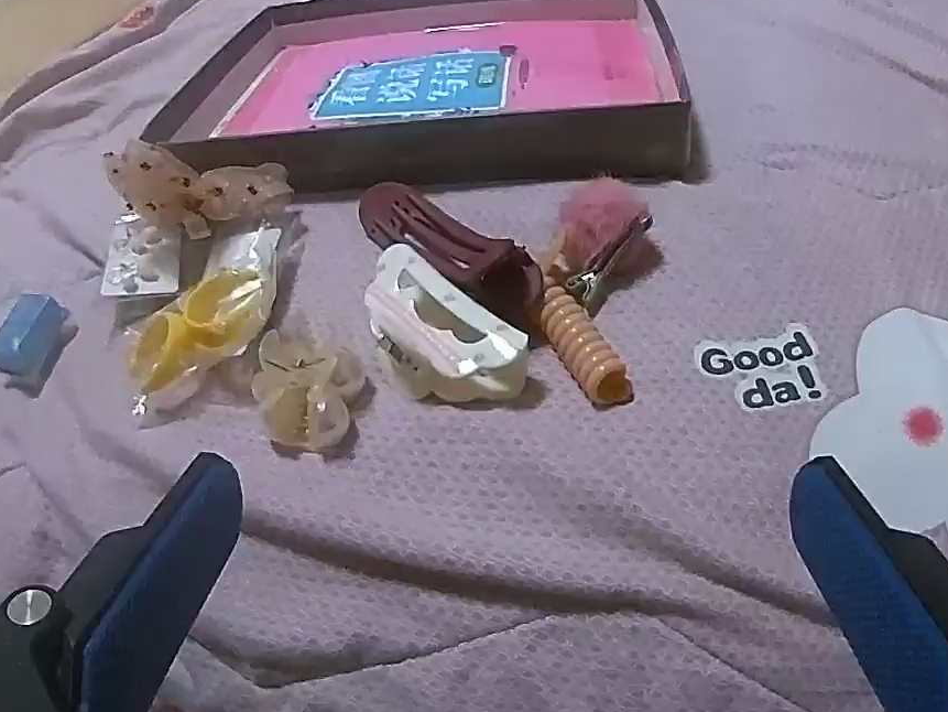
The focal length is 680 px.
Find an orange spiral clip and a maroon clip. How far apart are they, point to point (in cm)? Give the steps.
Orange spiral clip: at (585, 346), depth ≈ 24.8 cm
Maroon clip: at (445, 236), depth ≈ 30.2 cm
Gap across the image ≈ 7.2 cm
Depth gap = 30.2 - 24.8 = 5.4 cm
Straight-line distance = √(gap across the image² + depth gap²) = √(7.2² + 5.4²) = 9.0 cm
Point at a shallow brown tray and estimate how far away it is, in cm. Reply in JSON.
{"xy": [436, 164], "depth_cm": 33.3}
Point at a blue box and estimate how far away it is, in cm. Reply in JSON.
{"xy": [24, 332], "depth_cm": 26.6}
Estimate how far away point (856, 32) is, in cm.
43.8
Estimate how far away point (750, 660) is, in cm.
18.2
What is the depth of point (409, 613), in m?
0.201
